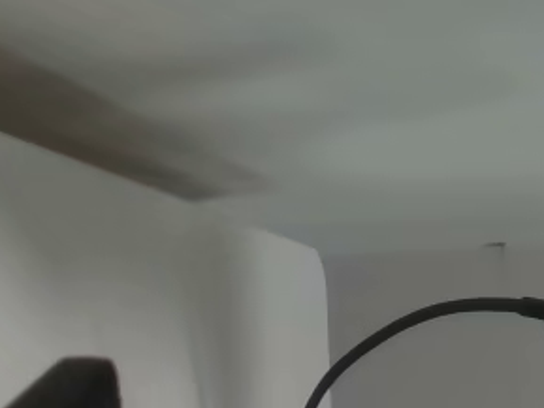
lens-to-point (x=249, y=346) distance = 70.3 centimeters
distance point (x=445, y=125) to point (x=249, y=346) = 22.8 centimeters
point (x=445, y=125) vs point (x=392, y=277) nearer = point (x=445, y=125)
